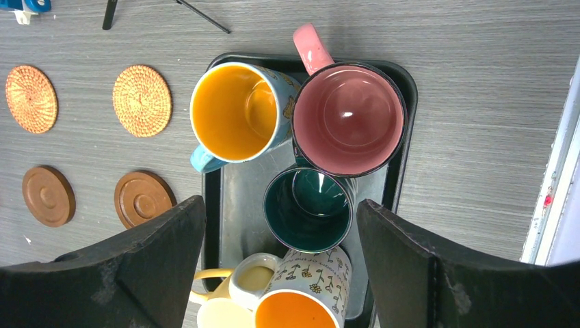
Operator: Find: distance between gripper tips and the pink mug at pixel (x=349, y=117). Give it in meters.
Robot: 0.207 meters.
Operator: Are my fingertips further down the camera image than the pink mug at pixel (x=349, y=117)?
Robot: Yes.
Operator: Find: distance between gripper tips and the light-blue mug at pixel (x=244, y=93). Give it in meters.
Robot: 0.218 meters.
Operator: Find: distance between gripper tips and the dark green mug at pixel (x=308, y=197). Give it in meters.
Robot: 0.220 meters.
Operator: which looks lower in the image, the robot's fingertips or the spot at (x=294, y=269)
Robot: The spot at (x=294, y=269).
